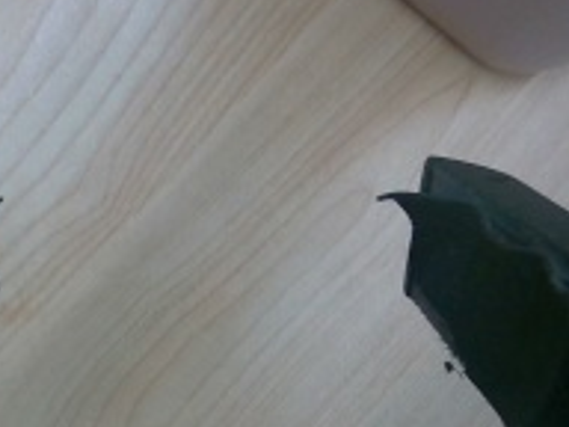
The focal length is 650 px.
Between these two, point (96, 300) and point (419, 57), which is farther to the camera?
point (419, 57)

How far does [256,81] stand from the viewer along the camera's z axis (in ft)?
0.67

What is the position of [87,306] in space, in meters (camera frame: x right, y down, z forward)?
(-0.059, 0.028, 0.186)

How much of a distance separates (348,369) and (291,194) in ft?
0.18

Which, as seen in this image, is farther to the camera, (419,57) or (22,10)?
(419,57)

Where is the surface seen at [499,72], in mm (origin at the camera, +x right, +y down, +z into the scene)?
(65, -44, 217)

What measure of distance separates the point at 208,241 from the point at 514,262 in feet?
0.39

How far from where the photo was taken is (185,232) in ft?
0.64

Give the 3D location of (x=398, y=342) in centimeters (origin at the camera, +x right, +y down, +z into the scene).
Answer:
(3.3, 3.8, 20.1)

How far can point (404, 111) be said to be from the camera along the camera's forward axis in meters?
0.21

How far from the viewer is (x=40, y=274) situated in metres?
0.18

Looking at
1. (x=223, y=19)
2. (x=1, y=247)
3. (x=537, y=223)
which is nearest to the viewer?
(x=537, y=223)

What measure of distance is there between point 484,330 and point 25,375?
0.14 meters

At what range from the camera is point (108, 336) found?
186 millimetres

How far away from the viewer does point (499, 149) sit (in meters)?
0.21

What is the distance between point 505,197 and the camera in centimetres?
9.8

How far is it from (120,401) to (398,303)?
0.09m

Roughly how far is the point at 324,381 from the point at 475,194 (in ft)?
0.36

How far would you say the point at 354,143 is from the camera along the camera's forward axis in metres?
0.21

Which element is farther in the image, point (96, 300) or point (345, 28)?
point (345, 28)

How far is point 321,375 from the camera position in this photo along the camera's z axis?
0.20m

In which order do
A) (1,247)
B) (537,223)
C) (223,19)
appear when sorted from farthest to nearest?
(223,19) → (1,247) → (537,223)
